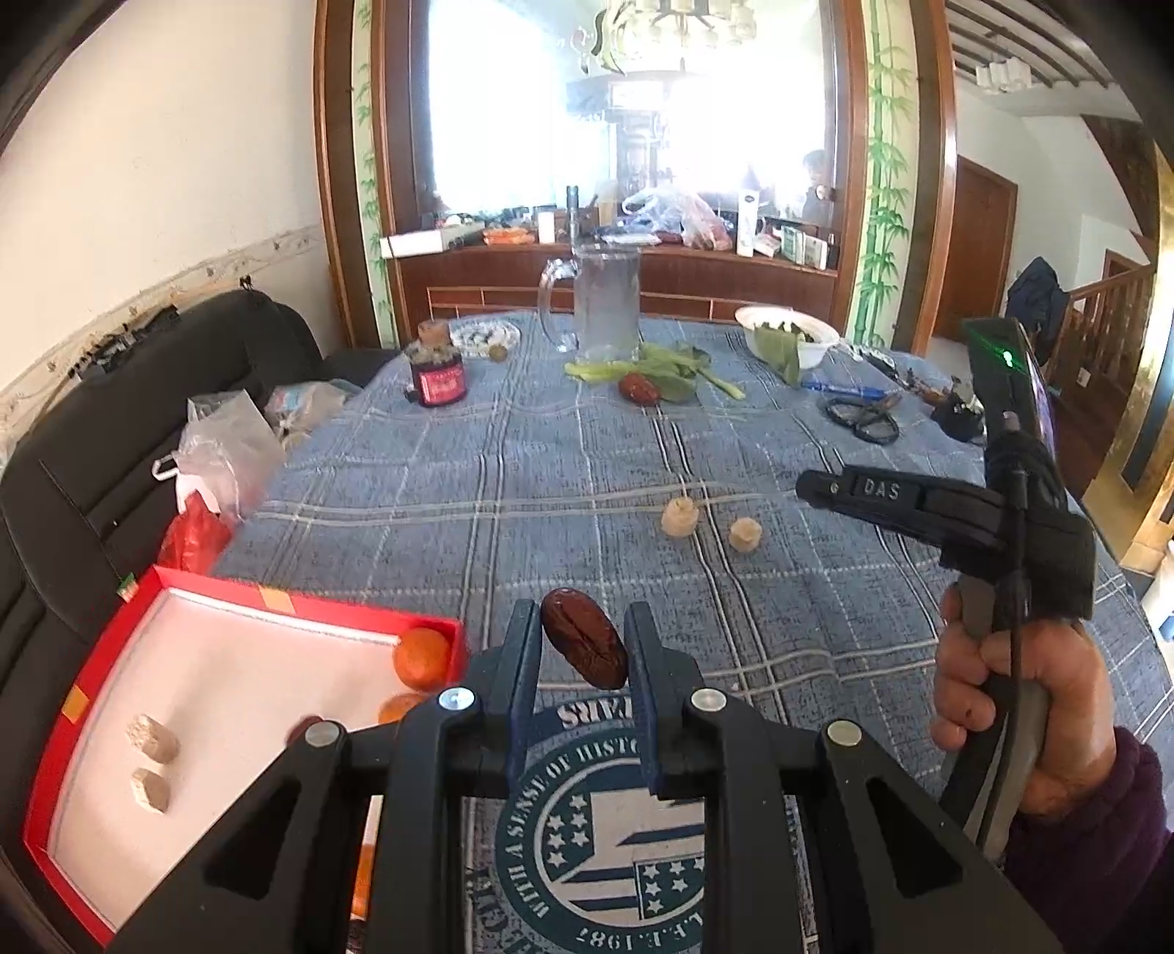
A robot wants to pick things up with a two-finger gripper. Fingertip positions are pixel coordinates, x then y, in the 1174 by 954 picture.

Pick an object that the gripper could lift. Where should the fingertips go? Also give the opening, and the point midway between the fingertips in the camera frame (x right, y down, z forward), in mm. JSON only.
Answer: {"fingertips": [[715, 528], [772, 546]], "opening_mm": 43, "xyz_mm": [112, 28, 302]}

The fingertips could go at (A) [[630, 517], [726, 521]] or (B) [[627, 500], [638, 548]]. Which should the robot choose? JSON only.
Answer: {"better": "A", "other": "misses"}

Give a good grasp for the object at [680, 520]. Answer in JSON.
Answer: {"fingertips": [[648, 515], [711, 526]]}

